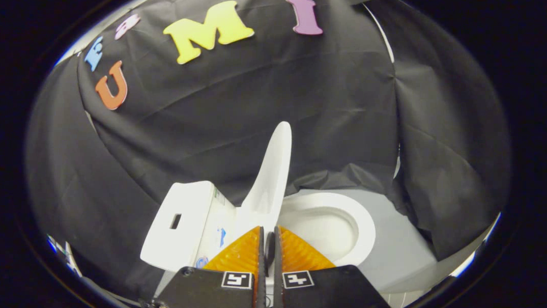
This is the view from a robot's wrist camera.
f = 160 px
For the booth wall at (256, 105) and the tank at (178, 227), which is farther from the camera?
I'd go with the booth wall.

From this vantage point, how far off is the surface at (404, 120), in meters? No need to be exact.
The depth is 0.59 m.

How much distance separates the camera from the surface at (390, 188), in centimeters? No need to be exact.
Its depth is about 88 cm.

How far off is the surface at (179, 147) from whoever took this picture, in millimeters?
It's roughly 935 mm from the lens.

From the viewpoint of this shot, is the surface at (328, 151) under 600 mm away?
No.

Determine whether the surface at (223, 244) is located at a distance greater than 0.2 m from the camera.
Yes.

